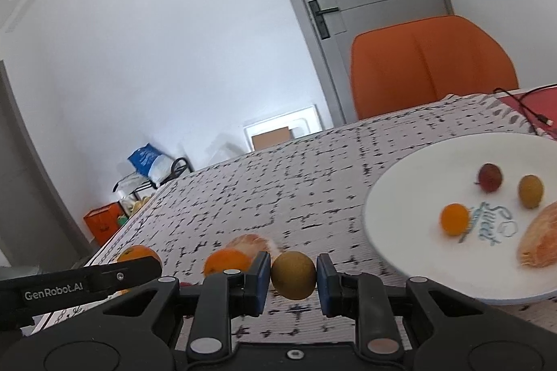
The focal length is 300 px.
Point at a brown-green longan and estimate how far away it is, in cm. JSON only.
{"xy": [293, 275], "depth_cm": 11.9}
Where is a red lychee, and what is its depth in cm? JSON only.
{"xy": [490, 177], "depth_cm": 22.6}
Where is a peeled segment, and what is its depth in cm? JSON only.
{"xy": [548, 233], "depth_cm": 14.5}
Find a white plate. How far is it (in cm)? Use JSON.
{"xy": [392, 235], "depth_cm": 20.9}
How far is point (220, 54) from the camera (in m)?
1.63
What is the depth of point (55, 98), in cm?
183.8
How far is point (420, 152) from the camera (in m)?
0.28
